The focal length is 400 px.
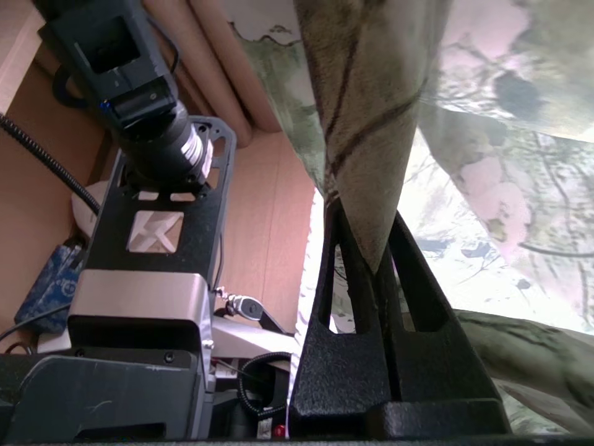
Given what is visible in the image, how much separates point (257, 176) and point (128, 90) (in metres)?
1.224

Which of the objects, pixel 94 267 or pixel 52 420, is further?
pixel 94 267

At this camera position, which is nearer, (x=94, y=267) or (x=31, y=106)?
(x=94, y=267)

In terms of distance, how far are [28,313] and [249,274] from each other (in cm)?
74.3

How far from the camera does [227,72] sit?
1475mm

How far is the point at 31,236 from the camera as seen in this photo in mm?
1505

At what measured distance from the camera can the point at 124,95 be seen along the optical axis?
0.389 metres

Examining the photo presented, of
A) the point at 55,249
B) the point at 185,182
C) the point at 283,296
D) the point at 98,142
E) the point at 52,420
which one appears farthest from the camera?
the point at 98,142

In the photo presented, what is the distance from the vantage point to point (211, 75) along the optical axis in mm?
1442

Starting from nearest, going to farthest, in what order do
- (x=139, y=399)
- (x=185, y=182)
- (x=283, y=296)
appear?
(x=139, y=399), (x=185, y=182), (x=283, y=296)

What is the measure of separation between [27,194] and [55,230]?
160 mm

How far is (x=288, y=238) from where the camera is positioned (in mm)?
1434

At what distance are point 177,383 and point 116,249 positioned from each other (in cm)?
17.9

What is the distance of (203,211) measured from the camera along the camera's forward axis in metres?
0.499

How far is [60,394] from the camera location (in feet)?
0.754

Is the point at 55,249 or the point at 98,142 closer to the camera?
the point at 55,249

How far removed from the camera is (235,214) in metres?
1.540

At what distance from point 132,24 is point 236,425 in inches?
37.34

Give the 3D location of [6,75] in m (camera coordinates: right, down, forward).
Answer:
(-0.688, -0.350, 1.006)

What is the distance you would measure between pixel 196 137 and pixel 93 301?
0.217 m

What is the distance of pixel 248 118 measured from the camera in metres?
1.685

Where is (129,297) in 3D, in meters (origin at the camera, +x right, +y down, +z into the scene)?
(-0.180, 0.080, 0.445)

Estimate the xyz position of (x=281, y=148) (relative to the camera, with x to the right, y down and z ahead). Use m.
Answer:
(-0.061, -0.301, 1.641)
